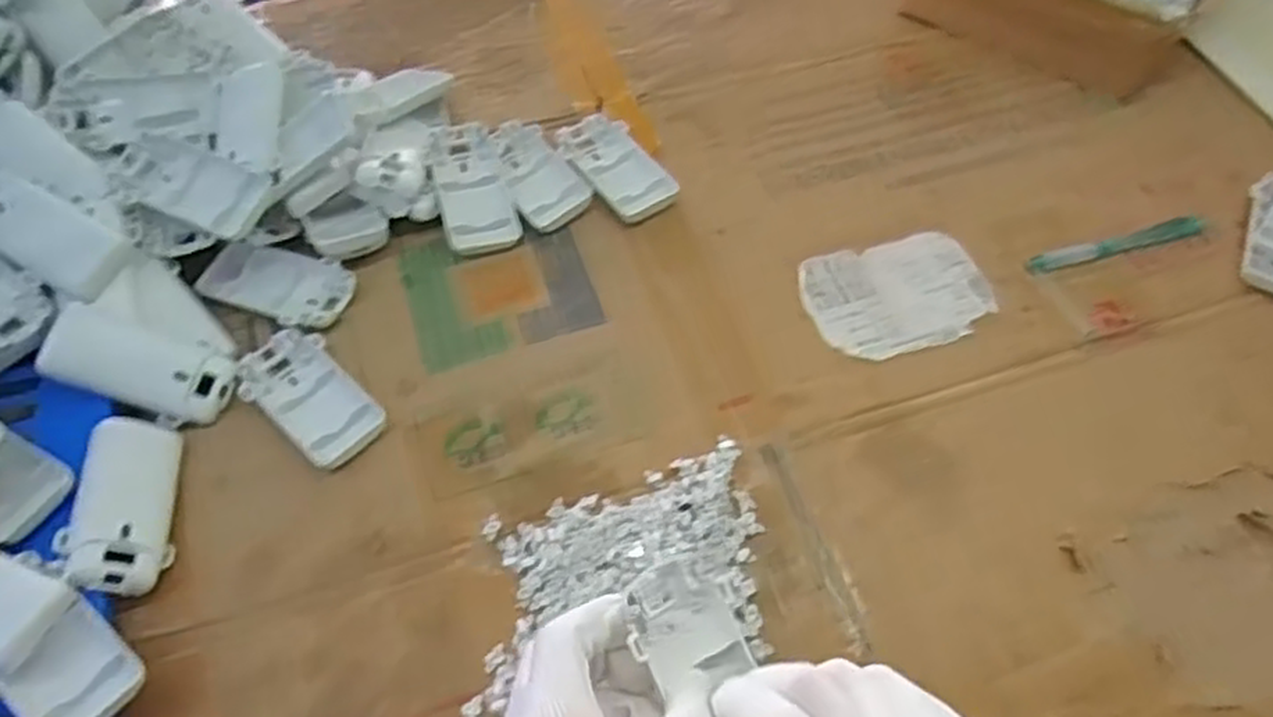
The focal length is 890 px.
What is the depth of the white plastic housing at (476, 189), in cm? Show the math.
Edge pixels: (458, 125), (490, 252)
Physical size across the view ≈ 8.8 cm
Size in the image = √((490 − 458)² + (252 − 125)²) = 131 px
Distance from the camera = focal length × physical size / size in the image = 890 × 8.8 / 131 = 59.8 cm
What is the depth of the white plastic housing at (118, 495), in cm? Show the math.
Edge pixels: (157, 424), (100, 592)
Physical size across the view ≈ 9.3 cm
Size in the image = √((157 − 100)² + (592 − 424)²) = 177 px
Distance from the camera = focal length × physical size / size in the image = 890 × 9.3 / 177 = 46.8 cm
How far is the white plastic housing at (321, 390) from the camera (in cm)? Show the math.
Edge pixels: (260, 346), (353, 457)
Physical size across the view ≈ 8.5 cm
Size in the image = √((353 − 260)² + (457 − 346)²) = 145 px
Distance from the camera = focal length × physical size / size in the image = 890 × 8.5 / 145 = 52.2 cm
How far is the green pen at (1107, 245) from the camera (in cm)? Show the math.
Edge pixels: (1026, 269), (1204, 222)
Physical size across the view ≈ 12.0 cm
Size in the image = √((1204 − 1026)² + (269 − 222)²) = 184 px
Distance from the camera = focal length × physical size / size in the image = 890 × 12.0 / 184 = 58.0 cm
